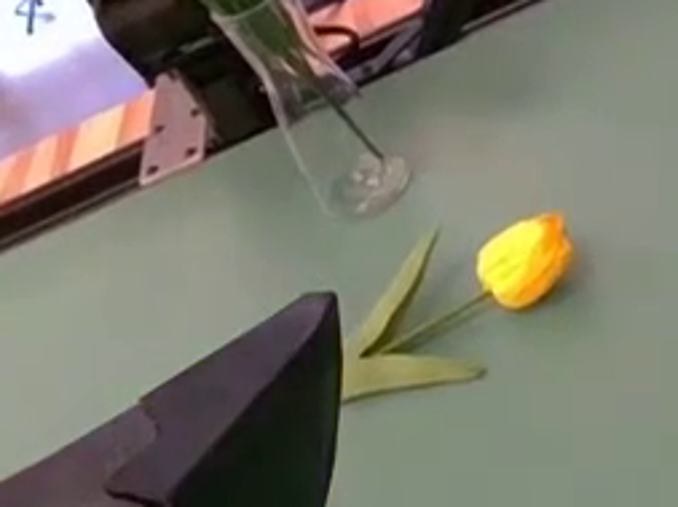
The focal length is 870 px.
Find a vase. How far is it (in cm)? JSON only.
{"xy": [352, 173], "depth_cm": 52.3}
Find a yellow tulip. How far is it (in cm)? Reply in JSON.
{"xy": [526, 256], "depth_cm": 39.6}
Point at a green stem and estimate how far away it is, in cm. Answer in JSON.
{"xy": [419, 336], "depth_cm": 41.9}
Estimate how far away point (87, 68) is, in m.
3.008
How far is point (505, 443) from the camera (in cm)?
36.1
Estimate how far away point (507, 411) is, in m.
0.372
